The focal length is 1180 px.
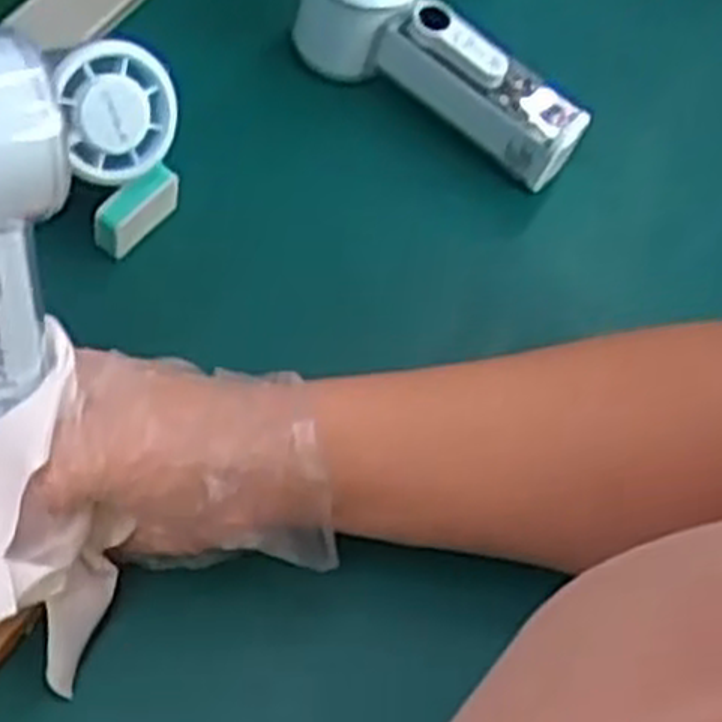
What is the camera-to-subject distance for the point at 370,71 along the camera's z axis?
0.590m

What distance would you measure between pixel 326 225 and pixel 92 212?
0.116 m

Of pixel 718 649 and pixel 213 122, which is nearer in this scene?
pixel 718 649

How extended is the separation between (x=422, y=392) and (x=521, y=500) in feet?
0.175

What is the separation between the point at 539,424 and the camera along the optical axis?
1.431ft

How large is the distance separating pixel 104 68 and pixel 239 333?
0.144 m

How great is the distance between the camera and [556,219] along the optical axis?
23.00 inches

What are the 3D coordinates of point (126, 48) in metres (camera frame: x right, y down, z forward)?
(-0.096, -0.126, 0.487)

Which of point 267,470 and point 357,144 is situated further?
point 357,144

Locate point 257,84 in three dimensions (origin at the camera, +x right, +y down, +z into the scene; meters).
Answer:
(-0.052, -0.135, 0.594)

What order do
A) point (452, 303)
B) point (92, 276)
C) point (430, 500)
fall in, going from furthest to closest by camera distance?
1. point (452, 303)
2. point (92, 276)
3. point (430, 500)

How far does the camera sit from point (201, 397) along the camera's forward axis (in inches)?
15.88

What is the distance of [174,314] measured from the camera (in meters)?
0.557

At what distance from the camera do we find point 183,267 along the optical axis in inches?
21.65

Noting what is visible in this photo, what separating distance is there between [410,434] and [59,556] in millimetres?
132

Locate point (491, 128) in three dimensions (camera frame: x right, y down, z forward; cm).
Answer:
(5.8, -10.5, 56.4)

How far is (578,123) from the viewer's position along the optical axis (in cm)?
55.9

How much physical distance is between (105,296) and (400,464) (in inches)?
7.22

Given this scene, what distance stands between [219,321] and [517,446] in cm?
18.9

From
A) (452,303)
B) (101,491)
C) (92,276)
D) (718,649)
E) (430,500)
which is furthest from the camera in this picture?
(452,303)

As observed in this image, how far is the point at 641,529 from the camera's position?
1.444 ft

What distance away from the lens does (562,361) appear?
0.449m
